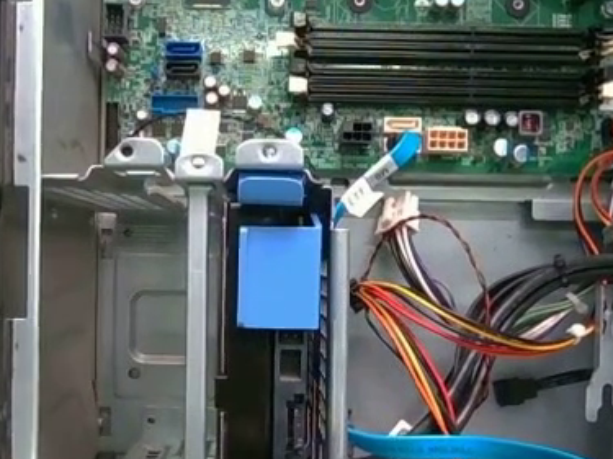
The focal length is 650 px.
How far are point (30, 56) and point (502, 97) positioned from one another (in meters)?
0.221

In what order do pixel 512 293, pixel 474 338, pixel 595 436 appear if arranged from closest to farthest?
1. pixel 474 338
2. pixel 512 293
3. pixel 595 436

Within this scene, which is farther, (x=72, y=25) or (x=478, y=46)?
(x=478, y=46)

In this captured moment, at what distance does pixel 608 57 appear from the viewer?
1.017 ft

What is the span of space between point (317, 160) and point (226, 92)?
0.053m

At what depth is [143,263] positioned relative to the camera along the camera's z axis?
31.3 centimetres

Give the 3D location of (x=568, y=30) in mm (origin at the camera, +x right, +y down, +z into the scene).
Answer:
(120, -92, 310)

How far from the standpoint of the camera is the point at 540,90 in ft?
1.013

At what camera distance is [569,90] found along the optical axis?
0.310 m

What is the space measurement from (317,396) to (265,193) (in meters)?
0.057

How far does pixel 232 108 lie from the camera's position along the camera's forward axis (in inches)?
11.89

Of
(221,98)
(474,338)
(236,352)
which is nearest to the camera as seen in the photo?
(236,352)

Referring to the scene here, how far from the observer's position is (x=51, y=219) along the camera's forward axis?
0.763 ft

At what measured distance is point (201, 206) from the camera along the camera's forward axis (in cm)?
16.6

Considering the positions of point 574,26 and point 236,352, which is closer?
point 236,352

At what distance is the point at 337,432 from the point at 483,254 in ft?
0.566

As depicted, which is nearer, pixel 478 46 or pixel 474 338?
pixel 474 338

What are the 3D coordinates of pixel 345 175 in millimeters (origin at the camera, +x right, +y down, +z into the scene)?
(18, -25, 309)

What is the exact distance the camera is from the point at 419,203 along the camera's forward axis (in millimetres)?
319

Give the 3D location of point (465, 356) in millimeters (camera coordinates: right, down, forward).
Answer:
(63, 51, 263)

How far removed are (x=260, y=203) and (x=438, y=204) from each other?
0.575 ft

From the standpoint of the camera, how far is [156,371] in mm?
312

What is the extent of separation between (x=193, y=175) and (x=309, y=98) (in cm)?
14.9
